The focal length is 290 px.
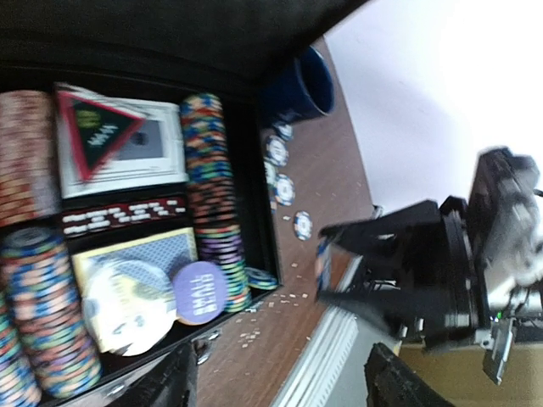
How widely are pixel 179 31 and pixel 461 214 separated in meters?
0.237

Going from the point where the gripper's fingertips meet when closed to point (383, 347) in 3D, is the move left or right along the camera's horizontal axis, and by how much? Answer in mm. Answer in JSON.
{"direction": "right", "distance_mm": 34}

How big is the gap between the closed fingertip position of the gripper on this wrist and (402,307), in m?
0.081

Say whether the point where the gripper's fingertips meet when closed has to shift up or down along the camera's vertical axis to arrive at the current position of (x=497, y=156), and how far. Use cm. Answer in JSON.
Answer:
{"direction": "up", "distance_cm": 7.7}

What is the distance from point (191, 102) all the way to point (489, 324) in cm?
25.8

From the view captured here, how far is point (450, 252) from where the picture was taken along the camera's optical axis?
0.148m

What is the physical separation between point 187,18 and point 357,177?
0.519 meters

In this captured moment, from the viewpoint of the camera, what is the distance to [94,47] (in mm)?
135

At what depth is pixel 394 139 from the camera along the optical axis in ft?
2.104

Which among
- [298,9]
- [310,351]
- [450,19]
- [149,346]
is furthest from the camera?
[450,19]

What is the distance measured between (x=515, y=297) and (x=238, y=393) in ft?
0.916

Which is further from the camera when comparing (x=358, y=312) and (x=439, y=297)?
(x=358, y=312)

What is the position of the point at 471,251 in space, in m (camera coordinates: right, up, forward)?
(0.120, -0.025, 0.150)

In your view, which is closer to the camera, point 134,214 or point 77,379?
point 77,379

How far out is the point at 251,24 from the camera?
0.196 m

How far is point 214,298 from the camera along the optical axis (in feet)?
0.671

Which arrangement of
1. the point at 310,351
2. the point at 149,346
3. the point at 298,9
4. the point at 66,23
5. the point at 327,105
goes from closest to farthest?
the point at 66,23 < the point at 149,346 < the point at 298,9 < the point at 327,105 < the point at 310,351

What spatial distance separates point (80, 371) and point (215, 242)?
13.5 cm

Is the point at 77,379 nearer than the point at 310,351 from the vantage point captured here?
Yes

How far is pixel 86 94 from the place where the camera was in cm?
13.8

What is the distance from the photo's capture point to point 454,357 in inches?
81.28

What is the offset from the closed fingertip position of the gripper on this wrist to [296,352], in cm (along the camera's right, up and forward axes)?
(2.3, -14.5, 27.4)

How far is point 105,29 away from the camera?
13.2cm

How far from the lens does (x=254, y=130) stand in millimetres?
281

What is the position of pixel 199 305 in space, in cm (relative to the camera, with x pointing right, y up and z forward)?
(-5.8, -6.9, 19.6)

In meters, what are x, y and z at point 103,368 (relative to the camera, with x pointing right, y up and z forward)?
(-0.107, -0.096, 0.133)

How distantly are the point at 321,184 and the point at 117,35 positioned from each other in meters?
0.370
